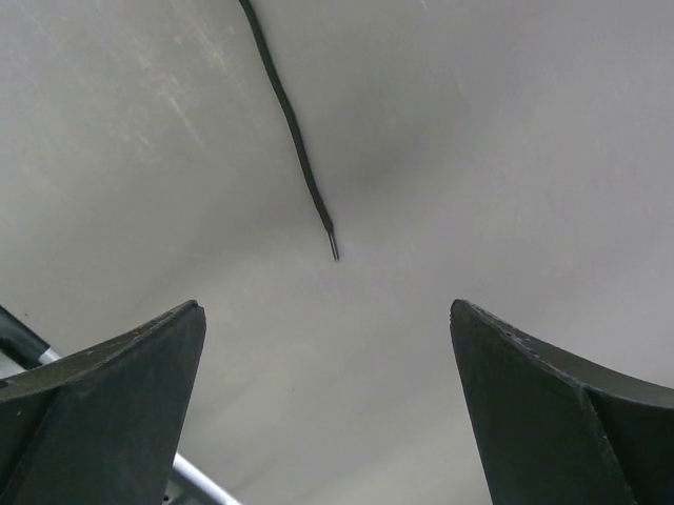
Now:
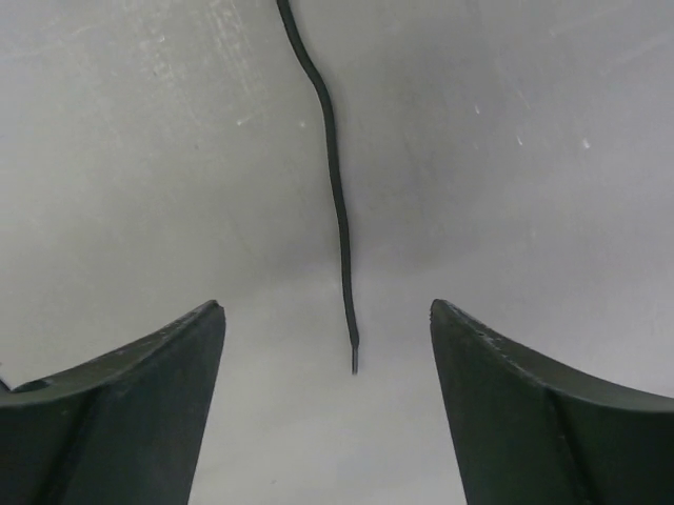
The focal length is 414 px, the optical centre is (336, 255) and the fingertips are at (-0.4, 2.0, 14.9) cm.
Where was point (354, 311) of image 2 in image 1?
[320, 196]
